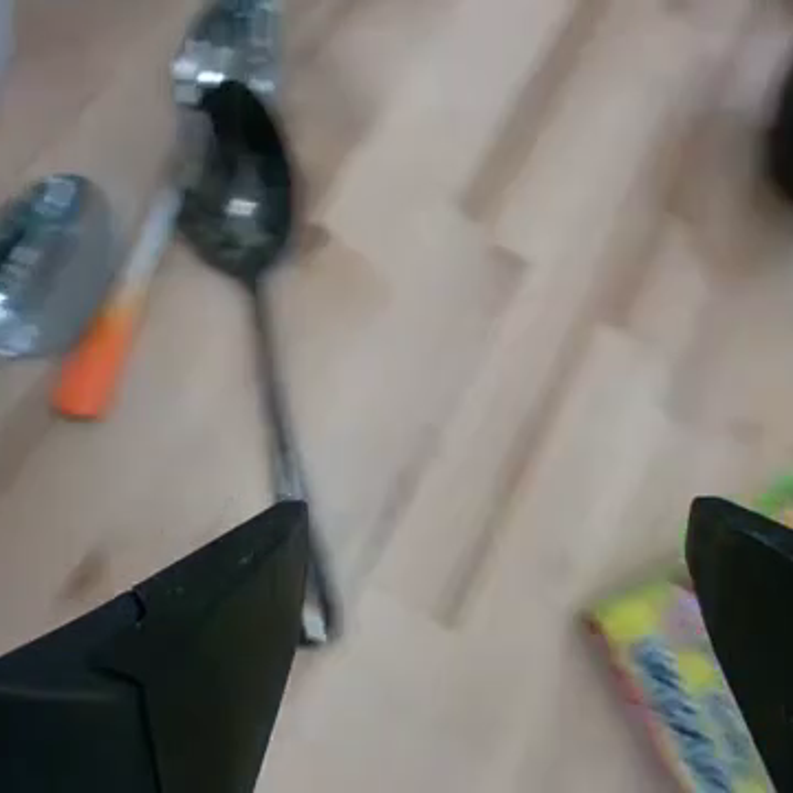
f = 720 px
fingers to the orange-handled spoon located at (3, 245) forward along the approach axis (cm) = 13
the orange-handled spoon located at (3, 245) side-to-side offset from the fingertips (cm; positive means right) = -15
